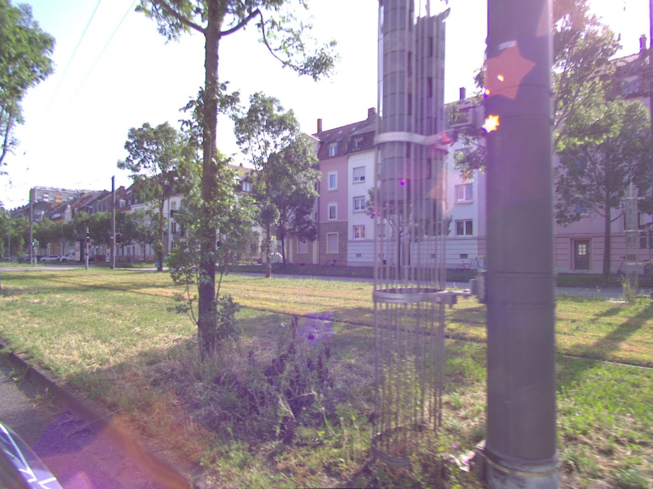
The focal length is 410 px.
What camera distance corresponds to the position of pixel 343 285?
54.8 ft

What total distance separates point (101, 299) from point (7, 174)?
26.6 ft

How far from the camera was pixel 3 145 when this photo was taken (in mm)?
15170

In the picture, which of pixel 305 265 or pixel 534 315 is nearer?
pixel 534 315

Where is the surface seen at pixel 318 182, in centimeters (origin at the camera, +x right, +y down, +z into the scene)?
(-84, -710, 4789)

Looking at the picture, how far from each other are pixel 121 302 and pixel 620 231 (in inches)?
1220

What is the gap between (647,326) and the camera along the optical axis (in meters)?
7.04

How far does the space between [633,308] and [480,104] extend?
31.9 ft

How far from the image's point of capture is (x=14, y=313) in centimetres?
902

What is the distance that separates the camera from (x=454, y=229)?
36219 millimetres

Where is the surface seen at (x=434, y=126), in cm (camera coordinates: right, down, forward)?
(61, -65, 229)

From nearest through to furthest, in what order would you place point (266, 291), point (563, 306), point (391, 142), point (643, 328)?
point (391, 142) → point (643, 328) → point (563, 306) → point (266, 291)

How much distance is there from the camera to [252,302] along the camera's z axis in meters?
10.9

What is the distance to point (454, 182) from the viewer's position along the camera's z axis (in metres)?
36.3

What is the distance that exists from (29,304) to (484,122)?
12.0 meters

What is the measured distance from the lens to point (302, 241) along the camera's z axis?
40.8 m

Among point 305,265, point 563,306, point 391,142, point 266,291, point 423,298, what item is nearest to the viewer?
point 391,142

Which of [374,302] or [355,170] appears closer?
[374,302]

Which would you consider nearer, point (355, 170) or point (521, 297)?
point (521, 297)

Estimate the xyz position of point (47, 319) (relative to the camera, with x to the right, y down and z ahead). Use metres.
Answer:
(-5.48, 1.44, 8.16)

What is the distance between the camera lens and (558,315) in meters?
8.11

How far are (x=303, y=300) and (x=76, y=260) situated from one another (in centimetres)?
7671

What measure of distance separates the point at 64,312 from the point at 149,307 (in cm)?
177
